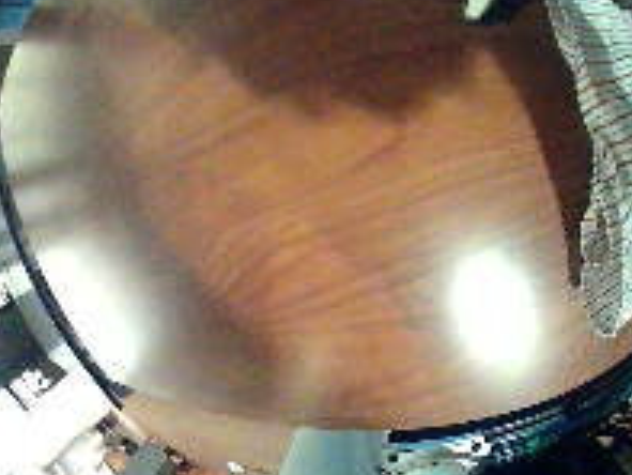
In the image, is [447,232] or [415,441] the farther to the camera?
[415,441]

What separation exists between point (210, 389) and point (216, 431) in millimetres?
2801

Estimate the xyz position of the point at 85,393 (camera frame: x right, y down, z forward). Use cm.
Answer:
(-525.5, 364.2, 327.6)

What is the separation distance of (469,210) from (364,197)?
0.143 ft

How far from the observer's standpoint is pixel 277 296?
4.98 inches

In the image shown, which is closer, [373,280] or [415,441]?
[373,280]

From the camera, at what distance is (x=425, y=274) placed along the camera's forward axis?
102 millimetres

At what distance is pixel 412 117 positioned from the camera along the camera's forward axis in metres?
0.083

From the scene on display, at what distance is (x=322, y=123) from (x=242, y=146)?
1.48 inches

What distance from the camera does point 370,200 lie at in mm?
98

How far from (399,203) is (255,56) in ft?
0.285

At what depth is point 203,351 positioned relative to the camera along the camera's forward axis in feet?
0.546

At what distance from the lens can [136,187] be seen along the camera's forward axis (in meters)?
0.126

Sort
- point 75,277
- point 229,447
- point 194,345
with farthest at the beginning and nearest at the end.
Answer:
1. point 229,447
2. point 75,277
3. point 194,345

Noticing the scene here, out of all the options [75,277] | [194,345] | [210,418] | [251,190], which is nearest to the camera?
[251,190]

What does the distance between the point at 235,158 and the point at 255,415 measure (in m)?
0.221

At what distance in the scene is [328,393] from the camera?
146 millimetres

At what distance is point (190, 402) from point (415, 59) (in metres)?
0.347

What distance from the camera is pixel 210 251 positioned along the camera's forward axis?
12.8 centimetres

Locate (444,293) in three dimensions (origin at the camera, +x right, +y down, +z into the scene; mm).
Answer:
(59, 25, 103)

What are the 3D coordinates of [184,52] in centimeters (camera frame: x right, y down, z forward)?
(-6.2, -9.4, 9.0)

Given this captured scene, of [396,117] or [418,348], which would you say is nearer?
[396,117]

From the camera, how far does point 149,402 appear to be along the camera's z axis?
2.339m
